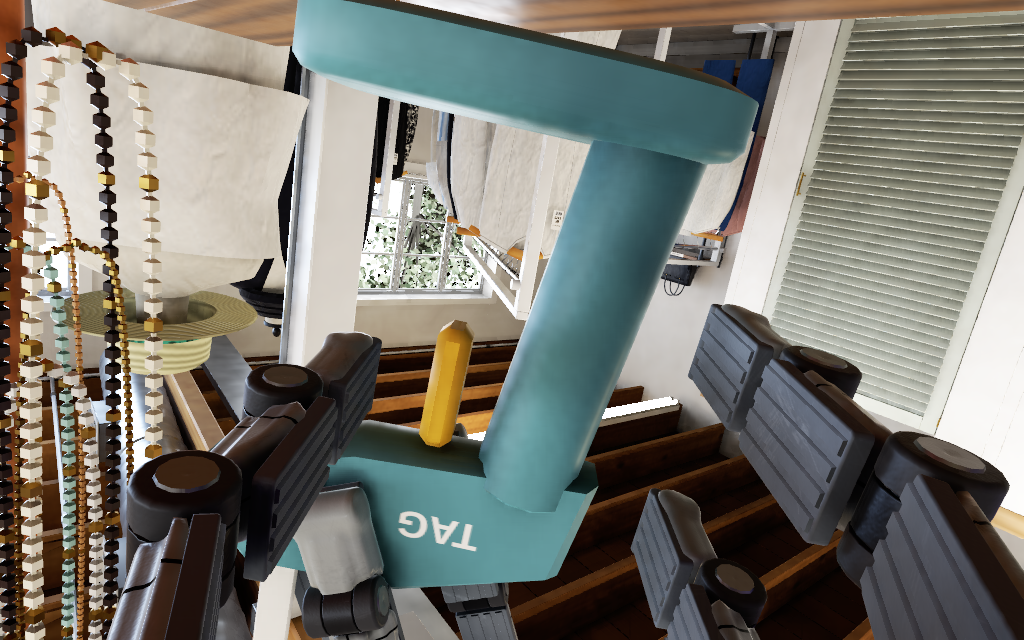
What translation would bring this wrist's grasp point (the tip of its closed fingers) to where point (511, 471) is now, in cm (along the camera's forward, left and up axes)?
(3.4, 0.3, -1.7)

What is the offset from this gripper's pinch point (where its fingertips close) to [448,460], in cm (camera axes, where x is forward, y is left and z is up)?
(4.1, 2.2, -1.5)

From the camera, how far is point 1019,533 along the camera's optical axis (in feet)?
8.02

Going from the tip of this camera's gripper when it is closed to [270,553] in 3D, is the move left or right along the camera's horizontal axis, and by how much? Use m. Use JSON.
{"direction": "left", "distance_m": 0.042}

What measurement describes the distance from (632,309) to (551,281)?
0.02 m

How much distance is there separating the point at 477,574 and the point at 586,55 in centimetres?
15.2

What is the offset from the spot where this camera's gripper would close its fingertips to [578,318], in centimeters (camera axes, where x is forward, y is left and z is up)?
(2.0, -1.5, 2.8)

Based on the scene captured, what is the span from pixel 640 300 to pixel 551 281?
0.03 m

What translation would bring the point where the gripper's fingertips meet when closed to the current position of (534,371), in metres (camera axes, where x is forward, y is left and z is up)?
(0.028, -0.003, 0.013)

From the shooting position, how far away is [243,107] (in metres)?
1.01

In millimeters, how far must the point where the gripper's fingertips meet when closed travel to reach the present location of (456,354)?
41

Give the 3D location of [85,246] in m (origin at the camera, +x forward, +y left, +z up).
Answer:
(0.254, 0.177, 0.031)

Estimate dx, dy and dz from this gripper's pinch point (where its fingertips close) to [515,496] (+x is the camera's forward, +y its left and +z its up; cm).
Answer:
(3.5, 0.2, -2.4)

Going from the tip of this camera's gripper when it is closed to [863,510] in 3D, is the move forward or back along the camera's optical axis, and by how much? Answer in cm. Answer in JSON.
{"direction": "back", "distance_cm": 5.5}

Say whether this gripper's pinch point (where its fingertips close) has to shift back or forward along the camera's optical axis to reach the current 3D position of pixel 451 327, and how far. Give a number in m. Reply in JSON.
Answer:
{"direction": "forward", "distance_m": 0.035}

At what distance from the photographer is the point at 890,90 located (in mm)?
2760

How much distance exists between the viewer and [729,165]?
3.50m

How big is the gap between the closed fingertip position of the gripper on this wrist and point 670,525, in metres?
0.04

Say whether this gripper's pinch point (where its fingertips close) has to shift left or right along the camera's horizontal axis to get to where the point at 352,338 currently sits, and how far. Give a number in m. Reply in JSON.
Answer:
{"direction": "left", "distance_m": 0.041}

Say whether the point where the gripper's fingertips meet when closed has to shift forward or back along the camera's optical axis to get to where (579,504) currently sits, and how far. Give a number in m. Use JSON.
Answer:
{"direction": "forward", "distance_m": 0.039}
